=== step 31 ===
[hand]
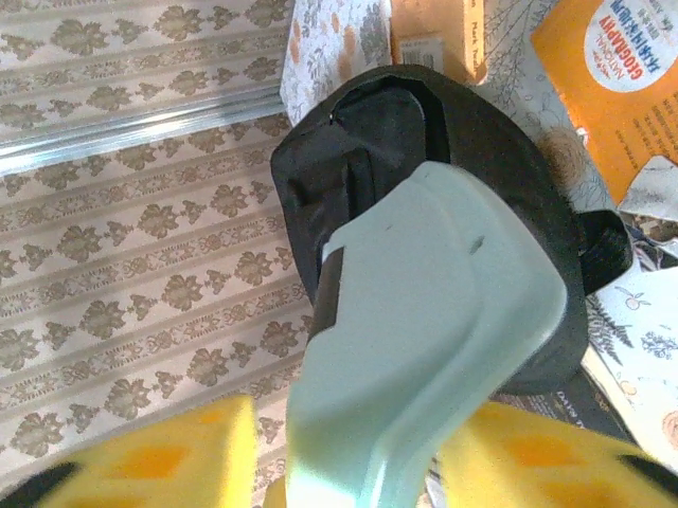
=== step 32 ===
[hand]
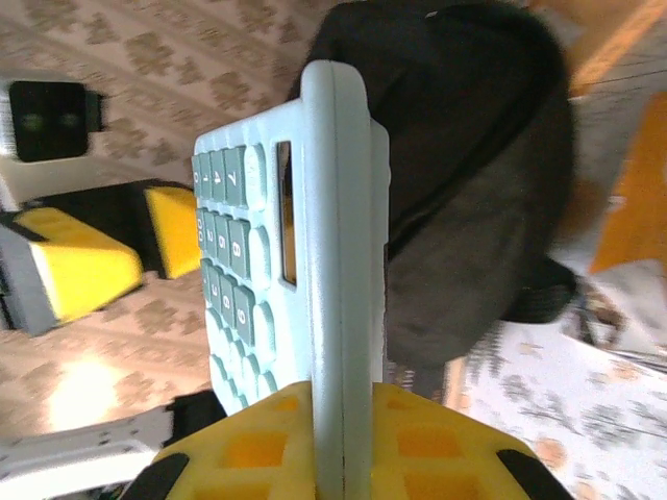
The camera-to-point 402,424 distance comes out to 2.8in.
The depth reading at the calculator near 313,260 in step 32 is 2.4in.
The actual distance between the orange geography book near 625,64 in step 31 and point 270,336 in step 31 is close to 26.4in.
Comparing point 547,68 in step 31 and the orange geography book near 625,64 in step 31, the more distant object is point 547,68 in step 31.
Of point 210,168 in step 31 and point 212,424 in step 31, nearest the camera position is point 212,424 in step 31.
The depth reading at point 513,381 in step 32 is 11.2in.
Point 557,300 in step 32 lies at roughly 10.5in from the camera.
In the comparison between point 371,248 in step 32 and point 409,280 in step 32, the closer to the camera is point 371,248 in step 32.
